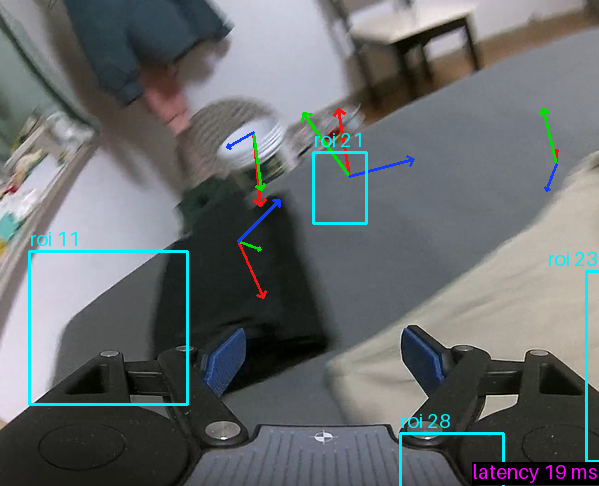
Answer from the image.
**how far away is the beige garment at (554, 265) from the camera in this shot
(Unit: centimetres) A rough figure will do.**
21 cm.

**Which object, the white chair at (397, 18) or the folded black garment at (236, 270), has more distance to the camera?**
The white chair.

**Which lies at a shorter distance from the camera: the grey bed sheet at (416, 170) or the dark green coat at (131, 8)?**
The grey bed sheet.

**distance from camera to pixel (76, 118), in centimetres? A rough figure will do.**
88 cm.

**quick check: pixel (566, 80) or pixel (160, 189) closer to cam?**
Pixel (566, 80).

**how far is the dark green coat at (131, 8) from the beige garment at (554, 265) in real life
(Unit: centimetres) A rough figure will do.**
114 cm.

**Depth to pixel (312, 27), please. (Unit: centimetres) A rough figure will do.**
133 cm.

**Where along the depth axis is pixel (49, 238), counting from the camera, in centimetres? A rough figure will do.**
60 cm.

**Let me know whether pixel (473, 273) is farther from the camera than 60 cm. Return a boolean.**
False

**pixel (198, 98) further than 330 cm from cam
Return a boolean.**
False

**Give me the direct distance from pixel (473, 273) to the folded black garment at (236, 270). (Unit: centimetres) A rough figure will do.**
20 cm.

